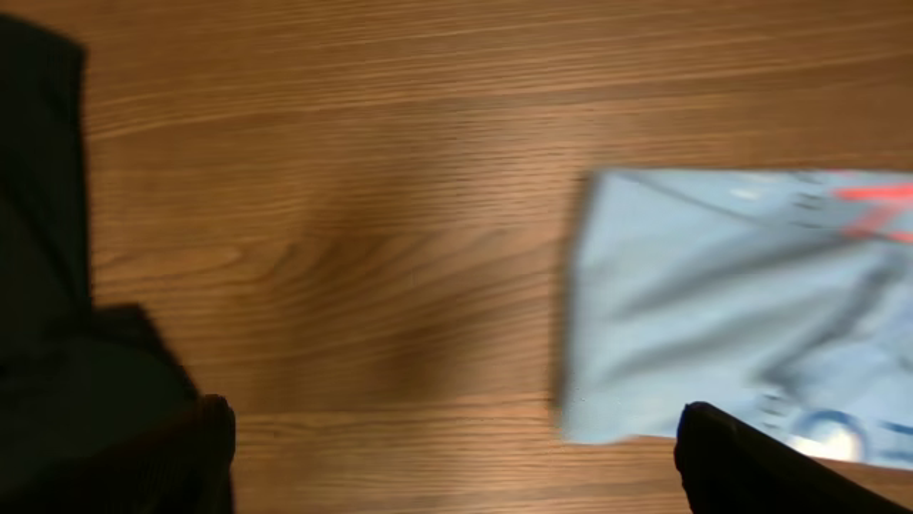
Relative to the camera, the light blue T-shirt at <739, 311> sits at a depth of 0.319 m.
To line the gripper up with the black garment at <96, 387>, it needs to move 0.251 m to the left.
With respect to the fingers, the light blue T-shirt at <739, 311> is located on the right.
